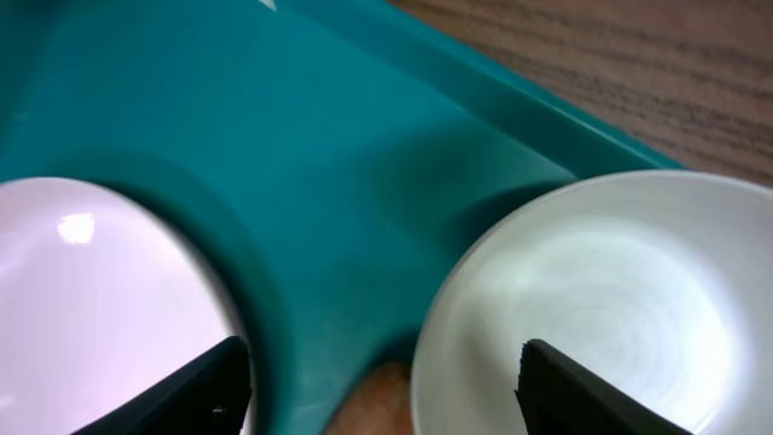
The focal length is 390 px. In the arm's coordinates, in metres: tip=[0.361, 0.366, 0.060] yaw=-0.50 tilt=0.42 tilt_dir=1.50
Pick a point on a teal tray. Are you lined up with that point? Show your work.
Teal tray: pixel (326, 139)
Spot straight below the gripper: (412, 295)
Gap right in the image ≈ -0.037 m
Gap up in the image ≈ 0.063 m
Image right, in the arm's axes = (cos(yaw), sin(yaw)) = (cos(-0.50), sin(-0.50)) = (0.878, -0.479)
Image up, in the arm's axes = (-sin(yaw), cos(yaw)) = (0.479, 0.878)
Move = gap right × image right + gap up × image up = -0.037 × (0.878, -0.479) + 0.063 × (0.479, 0.878) = (-0.002, 0.073) m
New position = tip + move = (0.361, 0.366) + (-0.002, 0.073) = (0.359, 0.439) m
Distance to move = √((-0.002)² + 0.073²) = 0.073 m
Lined up (within 0.02 m)? 0.073 ≥ 0.02, so no
